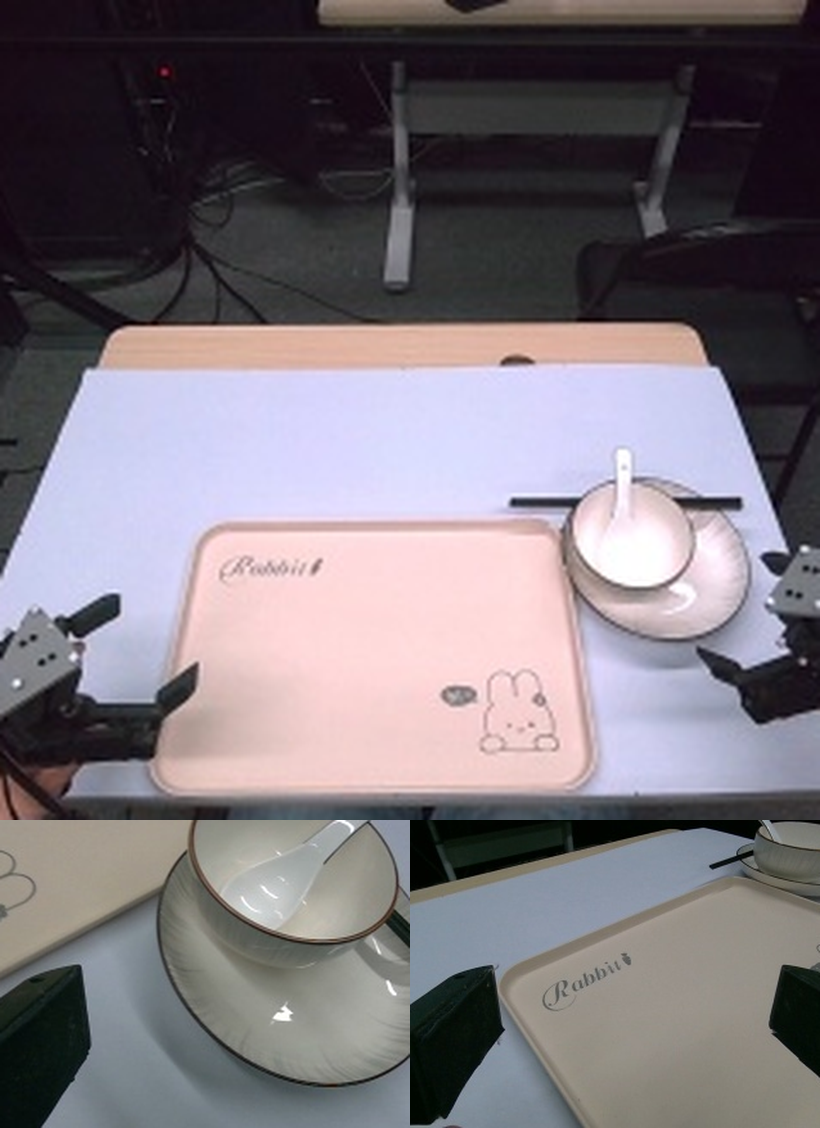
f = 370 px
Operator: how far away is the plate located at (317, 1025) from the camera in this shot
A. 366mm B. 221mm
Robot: B
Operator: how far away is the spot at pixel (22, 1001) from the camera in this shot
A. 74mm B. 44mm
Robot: A
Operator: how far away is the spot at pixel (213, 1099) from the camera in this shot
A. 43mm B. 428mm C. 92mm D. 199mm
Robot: D
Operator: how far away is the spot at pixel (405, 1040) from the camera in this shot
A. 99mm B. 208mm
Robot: B
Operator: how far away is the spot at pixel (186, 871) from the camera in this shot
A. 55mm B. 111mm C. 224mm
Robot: C
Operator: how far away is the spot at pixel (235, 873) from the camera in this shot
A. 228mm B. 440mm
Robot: A
